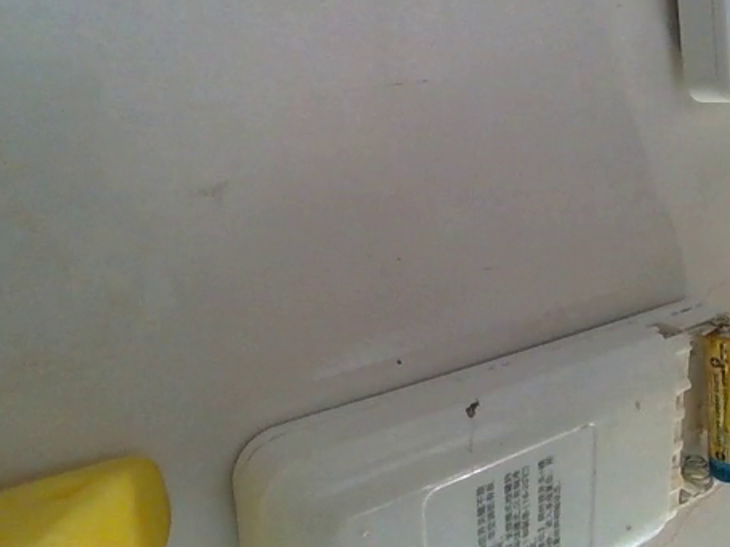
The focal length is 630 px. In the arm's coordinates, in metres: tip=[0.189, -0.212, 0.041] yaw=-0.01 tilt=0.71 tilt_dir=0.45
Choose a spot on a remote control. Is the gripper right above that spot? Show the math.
Remote control: pixel (474, 495)
Where the gripper would land: (408, 458)
Gap right in the picture ≈ 0.012 m
Gap up in the picture ≈ -0.011 m
Picture right, in the arm's axes = (cos(yaw), sin(yaw)) = (cos(-0.01), sin(-0.01)) = (1.000, -0.010)
Picture up, in the arm's axes = (-sin(yaw), cos(yaw)) = (0.010, 1.000)
Move = gap right × picture right + gap up × picture up = 0.012 × (1.000, -0.010) + (-0.011) × (0.010, 1.000) = (0.012, -0.011) m
Target = tip + move = (0.189, -0.212) + (0.012, -0.011) = (0.201, -0.223) m
Length of the move = √(0.012² + (-0.011)²) = 0.016 m
Lined up (within 0.02 m)? 0.016 < 0.02, so yes
